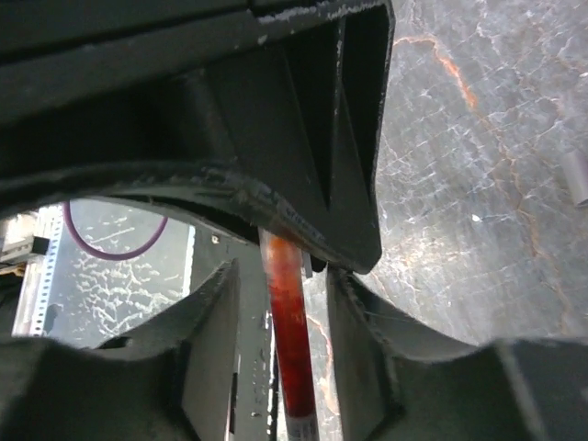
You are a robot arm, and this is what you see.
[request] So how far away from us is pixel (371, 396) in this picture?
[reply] I'd estimate 68 millimeters.
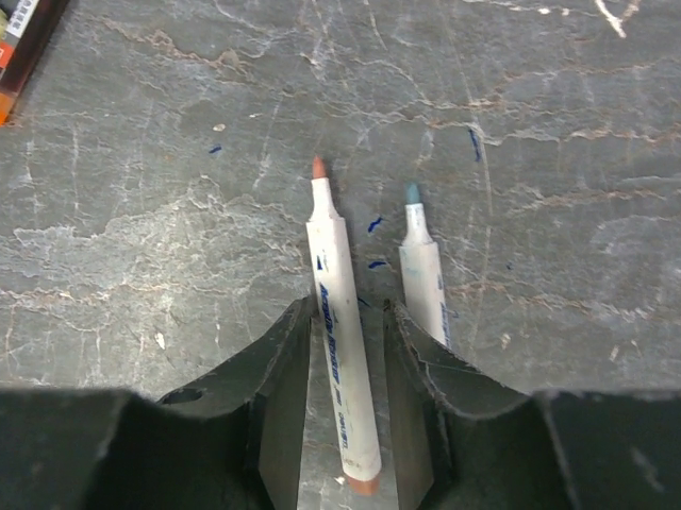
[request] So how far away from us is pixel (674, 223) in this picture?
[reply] I'd estimate 154 millimeters.
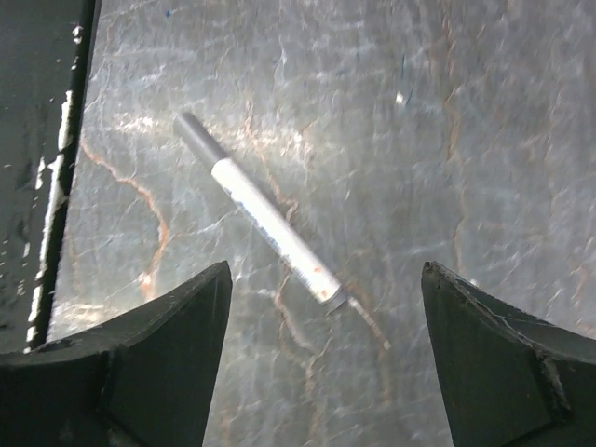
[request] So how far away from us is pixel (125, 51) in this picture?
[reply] I'd estimate 213 millimeters.
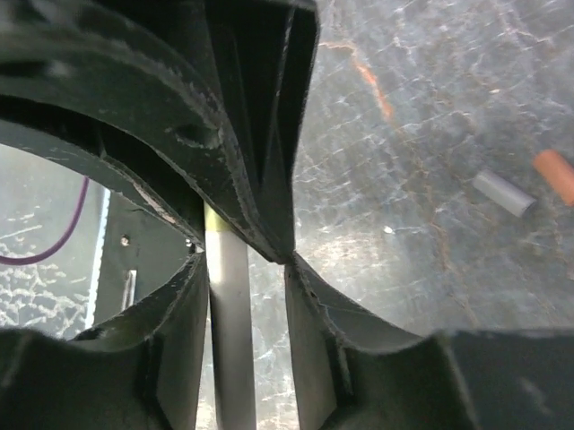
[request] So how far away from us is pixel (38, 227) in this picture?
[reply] I'd estimate 446 millimeters.
